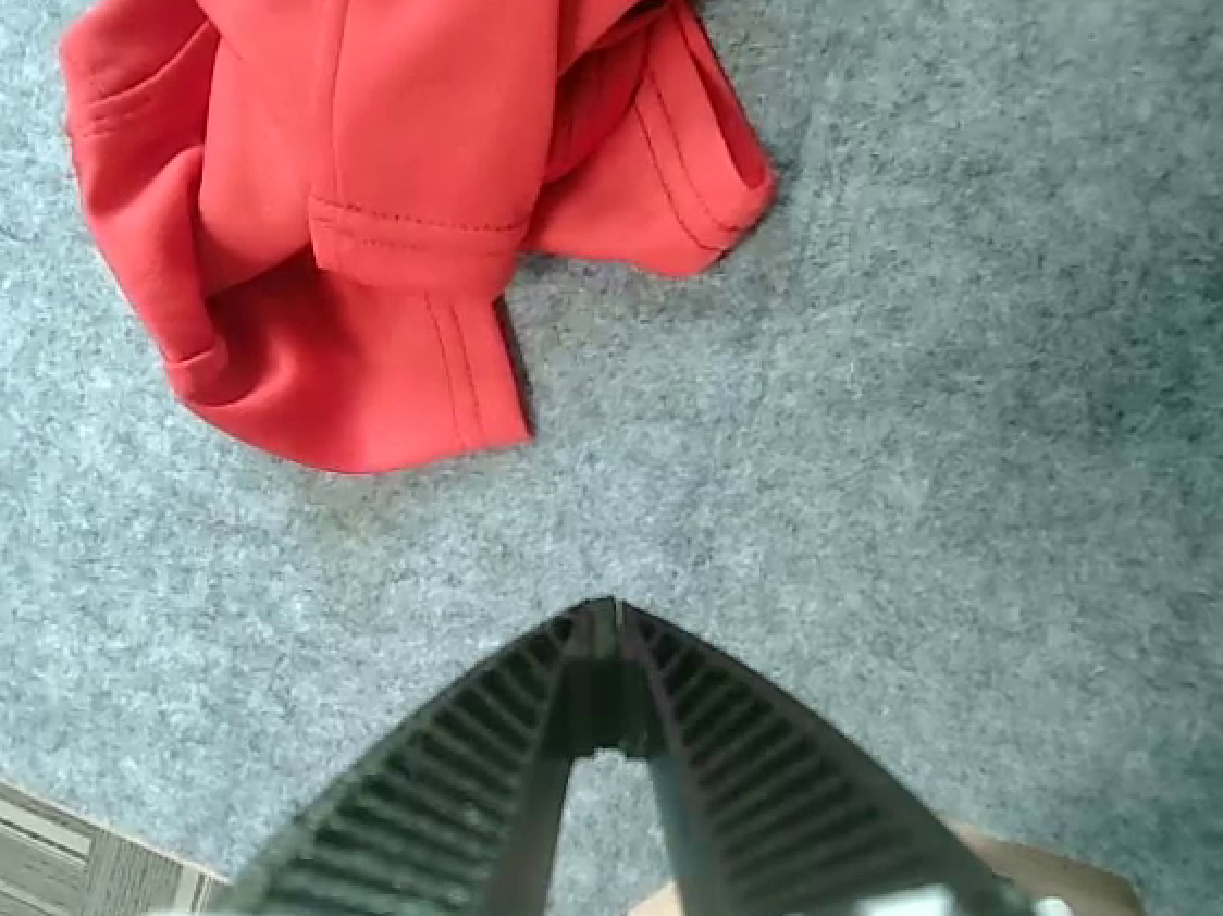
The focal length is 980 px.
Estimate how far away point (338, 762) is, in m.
0.276
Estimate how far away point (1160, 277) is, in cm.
22.6
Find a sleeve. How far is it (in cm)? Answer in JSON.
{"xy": [377, 155], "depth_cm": 20.7}
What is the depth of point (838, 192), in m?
0.238
